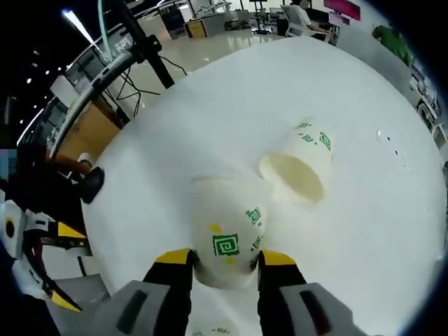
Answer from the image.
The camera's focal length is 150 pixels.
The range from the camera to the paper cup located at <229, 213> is 9.0 cm.
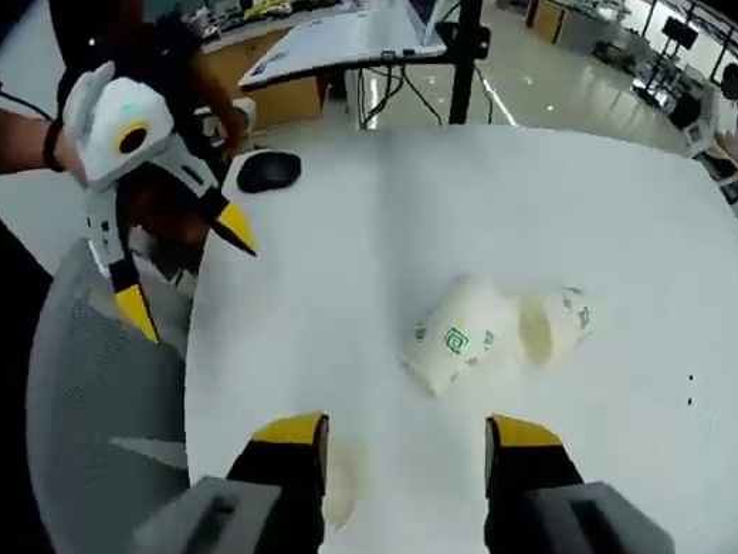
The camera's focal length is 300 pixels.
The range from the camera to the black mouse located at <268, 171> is 36.5 cm.
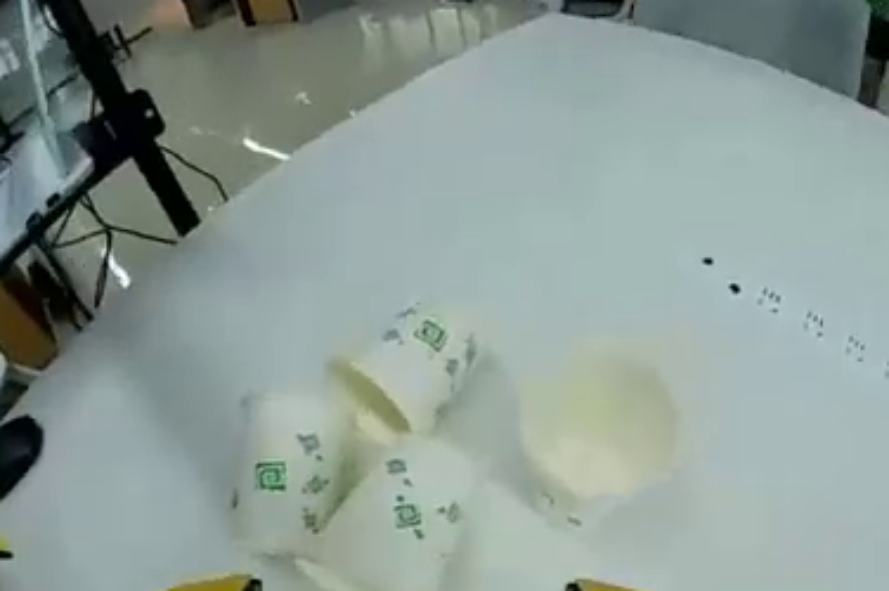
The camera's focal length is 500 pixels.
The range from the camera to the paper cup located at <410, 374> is 26.2 cm.
